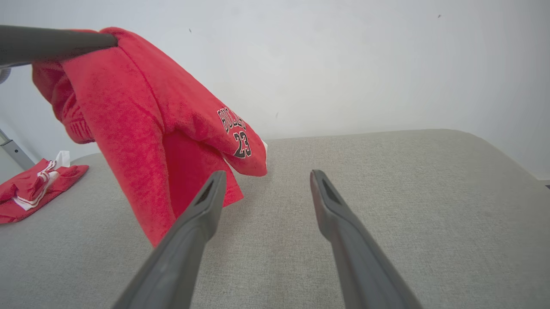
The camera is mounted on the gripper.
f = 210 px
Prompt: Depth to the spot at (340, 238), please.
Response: It's roughly 7.4cm from the lens.

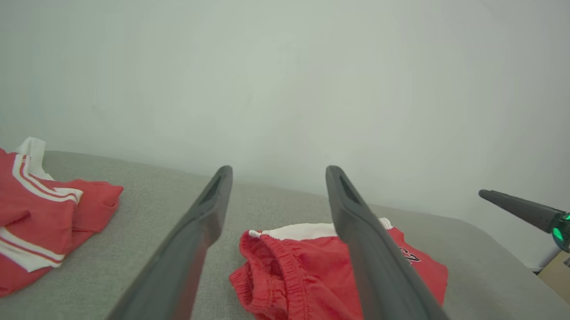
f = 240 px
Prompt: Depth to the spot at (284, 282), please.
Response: It's roughly 20.9cm from the lens.

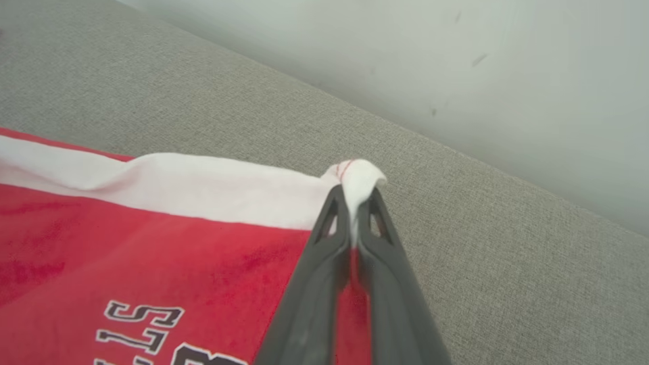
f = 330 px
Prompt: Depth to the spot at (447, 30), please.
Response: It's roughly 29.2cm from the lens.

